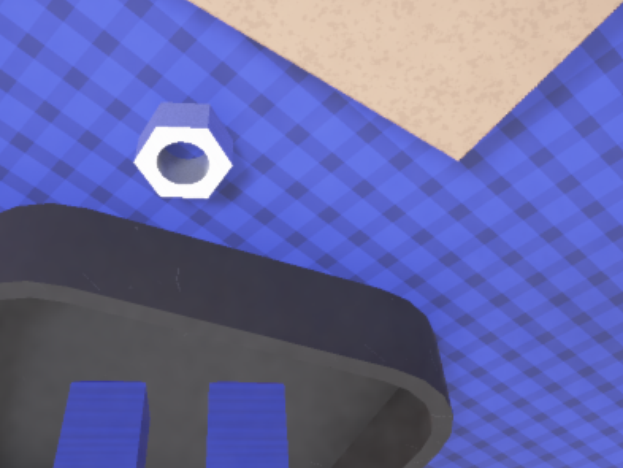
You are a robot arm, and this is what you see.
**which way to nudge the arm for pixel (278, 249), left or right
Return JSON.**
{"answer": "right"}

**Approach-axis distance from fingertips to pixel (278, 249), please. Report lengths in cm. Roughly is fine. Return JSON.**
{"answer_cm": 12}

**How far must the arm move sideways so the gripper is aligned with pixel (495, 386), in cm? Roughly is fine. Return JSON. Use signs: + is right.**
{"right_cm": 12}

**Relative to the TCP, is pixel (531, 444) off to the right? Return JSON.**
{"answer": true}

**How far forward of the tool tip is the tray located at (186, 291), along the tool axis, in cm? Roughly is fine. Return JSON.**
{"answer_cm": 9}

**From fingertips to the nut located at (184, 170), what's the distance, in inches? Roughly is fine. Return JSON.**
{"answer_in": 4}

